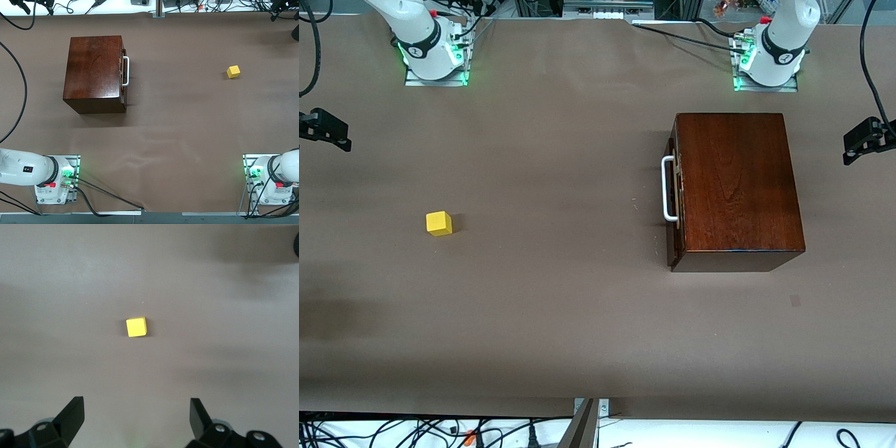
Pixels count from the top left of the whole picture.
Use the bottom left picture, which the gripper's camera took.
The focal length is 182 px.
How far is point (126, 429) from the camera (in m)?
0.635
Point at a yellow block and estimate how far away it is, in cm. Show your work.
Pixel: (136, 327)
Opposite edges: (127, 328), (147, 325)
Span in pixels = sqrt((147 - 127)**2 + (328 - 325)**2) = 20 px
Physical span ~ 5.5 cm
Depth = focal length * physical span / span in pixels = 182 * 5.5 / 20 = 50.0 cm
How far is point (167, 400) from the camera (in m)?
0.605
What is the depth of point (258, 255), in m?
0.500
